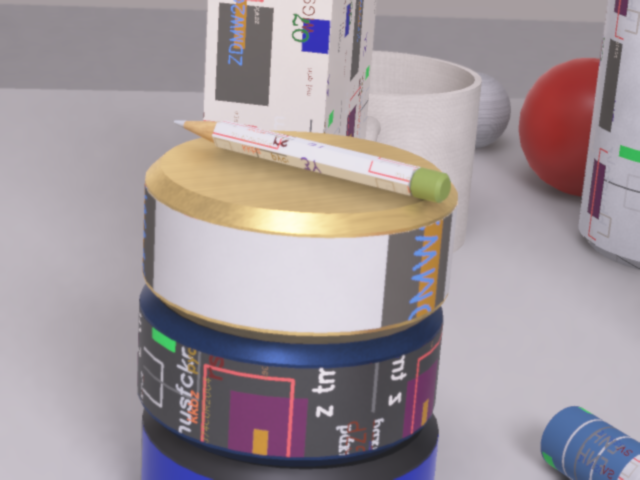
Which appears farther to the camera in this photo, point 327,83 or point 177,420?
point 327,83

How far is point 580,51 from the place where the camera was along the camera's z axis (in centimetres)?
476.1

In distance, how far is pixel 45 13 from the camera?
15.670ft

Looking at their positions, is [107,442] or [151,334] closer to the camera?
[151,334]

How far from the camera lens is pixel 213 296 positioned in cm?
36.5

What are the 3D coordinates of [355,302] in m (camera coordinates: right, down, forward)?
(0.009, 0.016, 0.362)

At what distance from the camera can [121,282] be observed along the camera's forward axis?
591mm

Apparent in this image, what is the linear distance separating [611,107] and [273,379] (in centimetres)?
31.9

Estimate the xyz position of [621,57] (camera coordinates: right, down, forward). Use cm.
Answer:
(13.1, -7.9, 62.7)

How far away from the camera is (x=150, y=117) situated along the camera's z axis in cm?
84.0

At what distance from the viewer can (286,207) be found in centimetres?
35.9

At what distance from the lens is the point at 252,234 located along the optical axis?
35.5cm

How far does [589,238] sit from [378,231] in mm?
321

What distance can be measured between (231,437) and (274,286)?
0.044m

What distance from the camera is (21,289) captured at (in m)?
0.577

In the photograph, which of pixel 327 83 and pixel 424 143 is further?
pixel 424 143

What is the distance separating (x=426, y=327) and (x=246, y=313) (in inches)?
2.13
